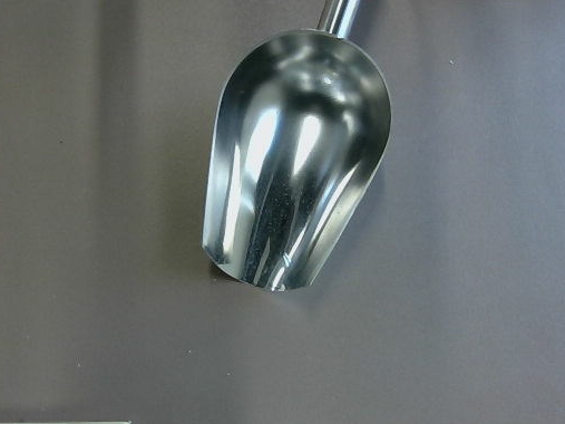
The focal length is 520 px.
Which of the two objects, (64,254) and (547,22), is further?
(547,22)

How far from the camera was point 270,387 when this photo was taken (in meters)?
0.309

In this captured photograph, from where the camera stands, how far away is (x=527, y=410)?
308mm

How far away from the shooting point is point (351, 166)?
299 mm

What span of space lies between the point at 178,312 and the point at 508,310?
20.2 cm

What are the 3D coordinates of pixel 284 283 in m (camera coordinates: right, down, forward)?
(0.001, 0.042, 0.298)

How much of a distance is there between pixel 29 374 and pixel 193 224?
0.441ft

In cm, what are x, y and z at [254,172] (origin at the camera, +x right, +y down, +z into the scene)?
(-1.6, -2.3, 30.2)

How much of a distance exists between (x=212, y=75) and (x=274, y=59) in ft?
0.191

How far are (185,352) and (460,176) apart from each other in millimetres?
203

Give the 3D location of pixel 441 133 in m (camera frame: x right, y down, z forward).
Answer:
(0.102, -0.050, 0.333)

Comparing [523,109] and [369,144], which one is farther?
[523,109]

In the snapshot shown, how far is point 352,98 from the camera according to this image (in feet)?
0.991

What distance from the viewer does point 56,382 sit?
309 millimetres

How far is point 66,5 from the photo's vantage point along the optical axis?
34.5 centimetres

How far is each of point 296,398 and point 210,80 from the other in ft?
0.682

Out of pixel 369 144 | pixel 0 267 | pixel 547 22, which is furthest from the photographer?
pixel 547 22

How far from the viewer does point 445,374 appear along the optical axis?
12.23 inches

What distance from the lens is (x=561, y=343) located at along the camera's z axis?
12.35 inches

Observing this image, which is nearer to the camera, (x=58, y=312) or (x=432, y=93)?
(x=58, y=312)

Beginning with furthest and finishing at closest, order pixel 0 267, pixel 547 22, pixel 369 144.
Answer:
pixel 547 22 → pixel 0 267 → pixel 369 144

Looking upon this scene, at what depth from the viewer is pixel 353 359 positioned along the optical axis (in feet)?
1.023

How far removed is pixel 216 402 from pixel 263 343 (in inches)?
1.76
